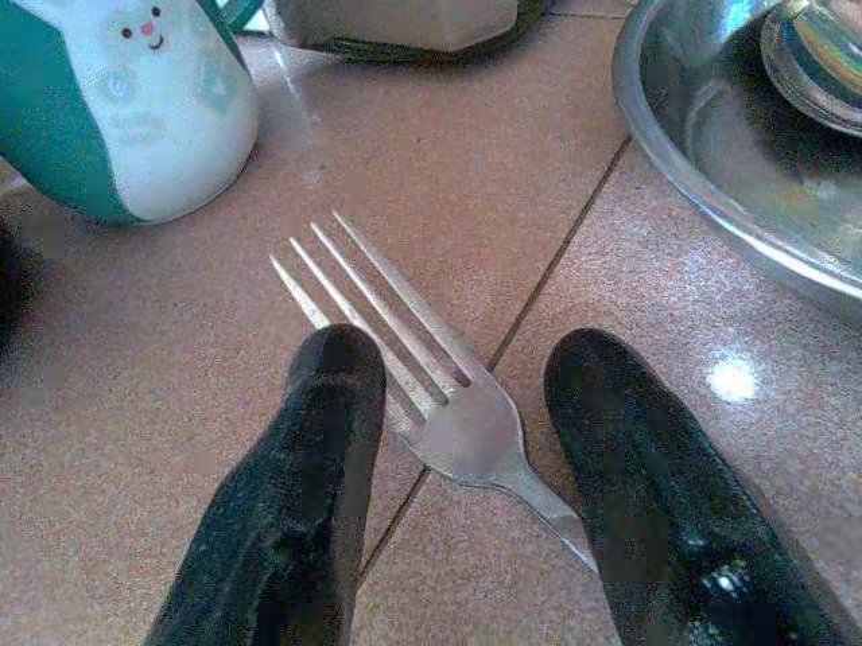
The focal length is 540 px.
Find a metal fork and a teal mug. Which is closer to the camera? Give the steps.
Metal fork: at (468, 440), depth ~ 10.8 cm
Teal mug: at (129, 97), depth ~ 13.7 cm
Depths: 10.8 < 13.7
Closer to the camera: metal fork
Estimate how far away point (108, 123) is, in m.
0.14
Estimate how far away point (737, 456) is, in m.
0.09
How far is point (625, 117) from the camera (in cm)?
11.2
